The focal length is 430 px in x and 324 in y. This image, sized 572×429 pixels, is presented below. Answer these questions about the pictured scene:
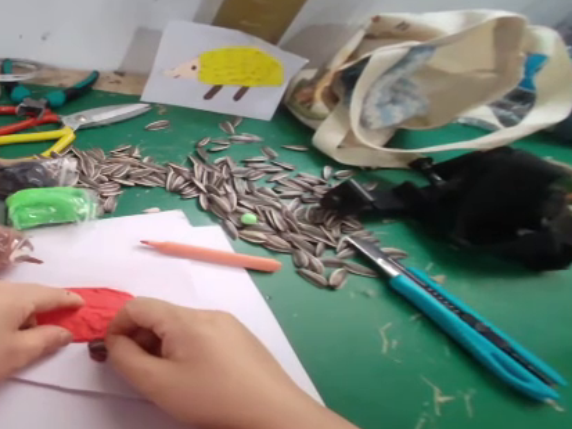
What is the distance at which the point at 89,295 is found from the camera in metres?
0.28

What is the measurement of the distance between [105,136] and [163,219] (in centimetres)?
13.8

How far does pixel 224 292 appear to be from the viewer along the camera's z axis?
34.0cm

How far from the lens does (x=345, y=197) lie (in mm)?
436

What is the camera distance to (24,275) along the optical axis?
26.5 cm

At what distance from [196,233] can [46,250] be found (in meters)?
0.13

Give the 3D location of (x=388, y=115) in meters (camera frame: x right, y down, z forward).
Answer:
(0.088, -0.128, 0.529)

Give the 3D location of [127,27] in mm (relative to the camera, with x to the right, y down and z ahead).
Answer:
(-158, -279, 469)

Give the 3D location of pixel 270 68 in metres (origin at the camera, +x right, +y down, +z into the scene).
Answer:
(-0.015, -0.203, 0.508)

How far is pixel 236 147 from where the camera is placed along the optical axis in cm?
48.0

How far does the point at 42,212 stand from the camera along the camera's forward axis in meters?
0.29

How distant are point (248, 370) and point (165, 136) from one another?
1.047 ft

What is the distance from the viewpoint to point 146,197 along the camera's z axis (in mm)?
378

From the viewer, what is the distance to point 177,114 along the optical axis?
47.9 centimetres

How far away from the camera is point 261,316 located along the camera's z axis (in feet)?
1.12
